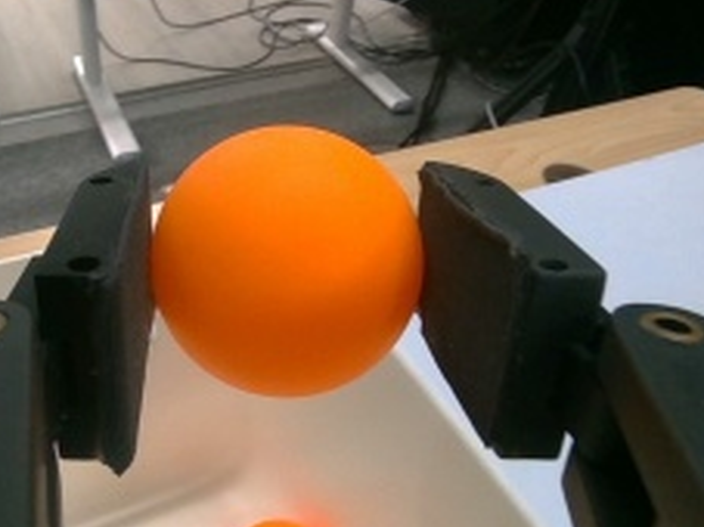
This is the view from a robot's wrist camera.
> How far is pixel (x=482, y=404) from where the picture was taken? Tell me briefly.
The range from the camera to pixel (x=482, y=404) is 0.3 ft.
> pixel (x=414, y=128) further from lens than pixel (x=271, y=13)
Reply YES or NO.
NO
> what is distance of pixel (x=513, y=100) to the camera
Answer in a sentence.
Relative to the camera, pixel (x=513, y=100) sits at a depth of 5.7 ft.
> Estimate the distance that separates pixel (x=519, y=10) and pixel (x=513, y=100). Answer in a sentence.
The direct distance between pixel (x=519, y=10) and pixel (x=513, y=100) works out to 1.1 ft.
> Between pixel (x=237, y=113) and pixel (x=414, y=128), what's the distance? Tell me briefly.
The distance from pixel (x=237, y=113) to pixel (x=414, y=128) is 1.6 ft.
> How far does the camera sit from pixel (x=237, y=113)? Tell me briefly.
The camera's distance to pixel (x=237, y=113) comes out to 6.1 ft.
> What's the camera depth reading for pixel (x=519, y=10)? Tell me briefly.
Looking through the camera, pixel (x=519, y=10) is about 6.3 ft away.
